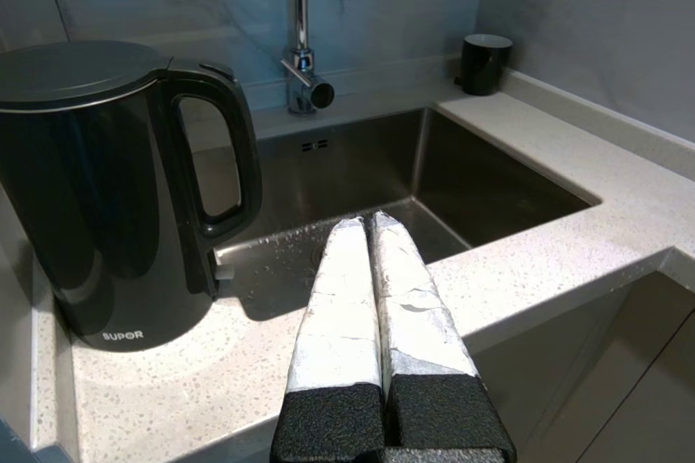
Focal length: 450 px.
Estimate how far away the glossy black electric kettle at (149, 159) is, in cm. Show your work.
True size: about 18.5 cm
Opposite edges: (23, 228), (248, 107)
Apparent size = sqrt((248 - 23)^2 + (228 - 107)^2) = 255 px
Depth = focal length * true size / apparent size = 450 * 18.5 / 255 = 32.6 cm
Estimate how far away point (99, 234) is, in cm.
32.4
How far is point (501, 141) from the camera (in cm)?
67.9
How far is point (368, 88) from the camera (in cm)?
82.7
